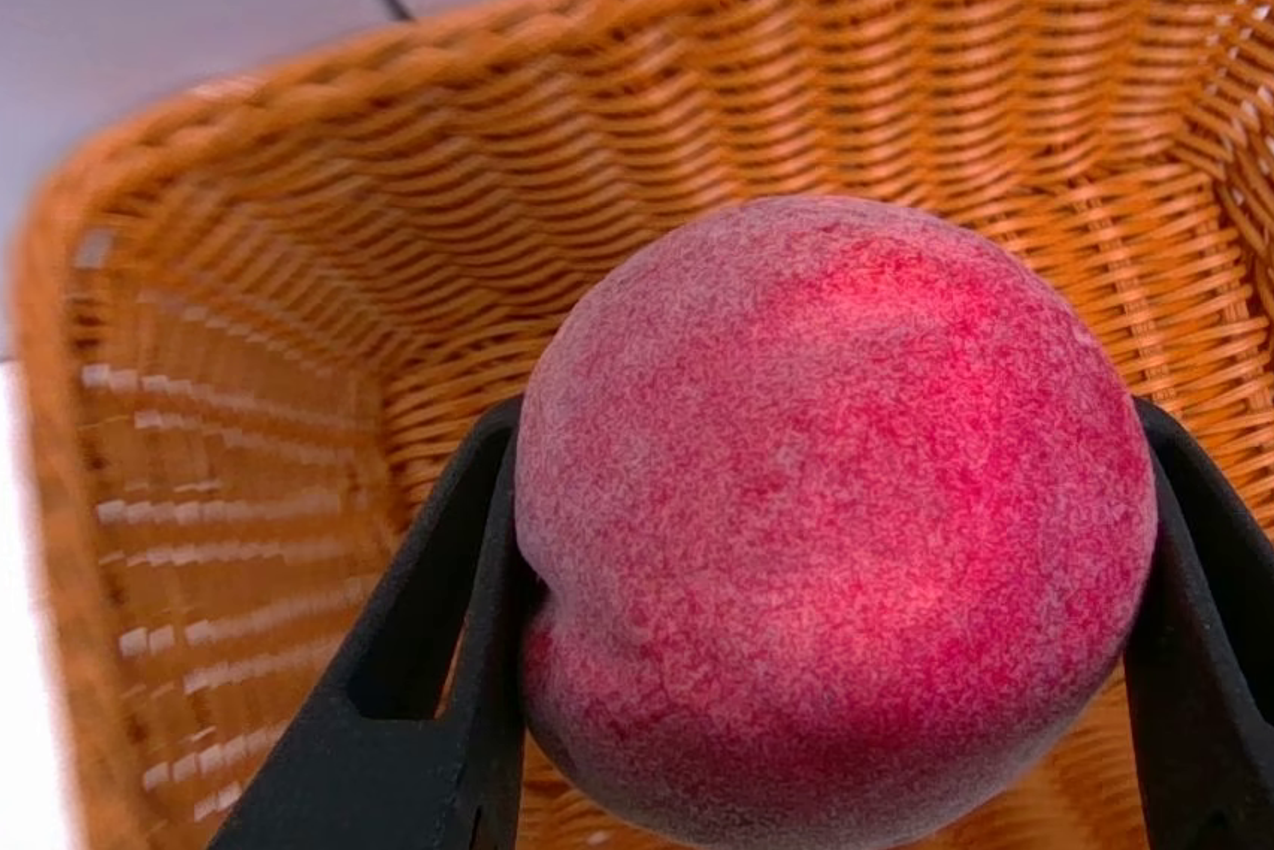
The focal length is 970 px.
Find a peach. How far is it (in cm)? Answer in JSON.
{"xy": [835, 513], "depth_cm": 7.8}
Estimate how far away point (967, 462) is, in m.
0.080
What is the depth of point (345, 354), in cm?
24.4
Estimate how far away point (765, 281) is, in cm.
8.8
